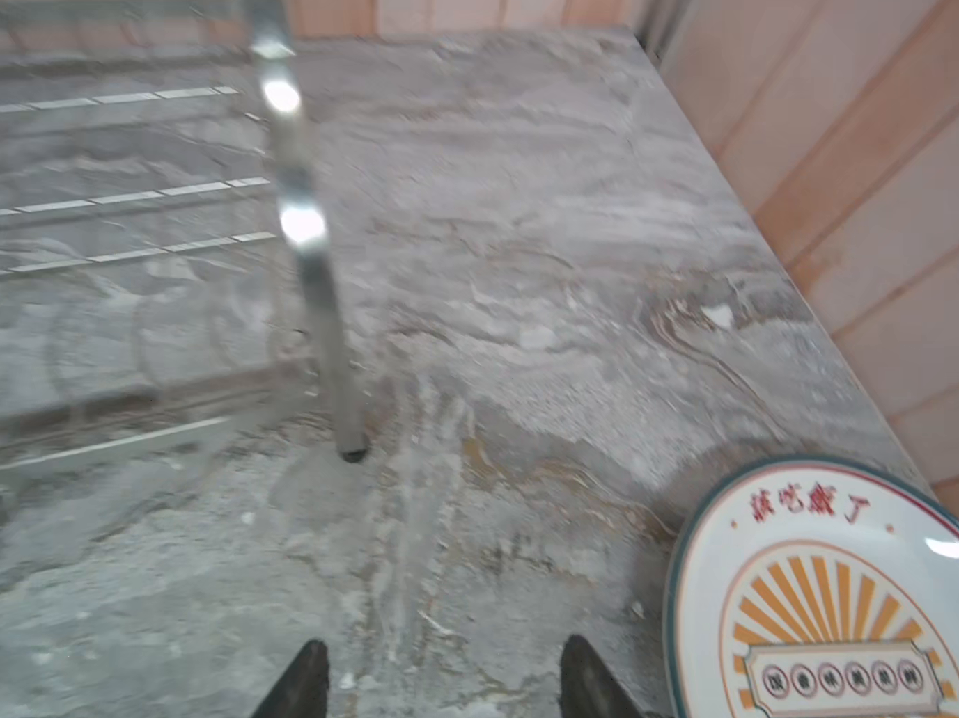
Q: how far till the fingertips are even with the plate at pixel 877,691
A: 3.2 inches.
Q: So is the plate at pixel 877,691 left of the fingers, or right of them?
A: Right.
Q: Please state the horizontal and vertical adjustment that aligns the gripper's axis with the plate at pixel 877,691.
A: 8.0 inches to the right and 5.0 inches down.
